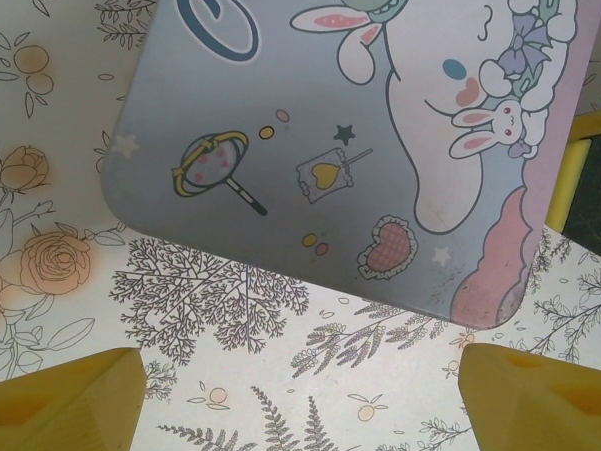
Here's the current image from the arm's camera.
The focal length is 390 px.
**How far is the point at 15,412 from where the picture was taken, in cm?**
Roughly 7.1 cm.

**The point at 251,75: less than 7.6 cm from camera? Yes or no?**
no

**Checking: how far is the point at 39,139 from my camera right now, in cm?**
About 15.6 cm from the camera.

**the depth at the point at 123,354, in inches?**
Estimated at 3.3 in.

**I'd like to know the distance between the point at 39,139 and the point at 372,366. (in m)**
roughly 0.180 m

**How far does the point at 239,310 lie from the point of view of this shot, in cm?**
It's about 17.7 cm away.

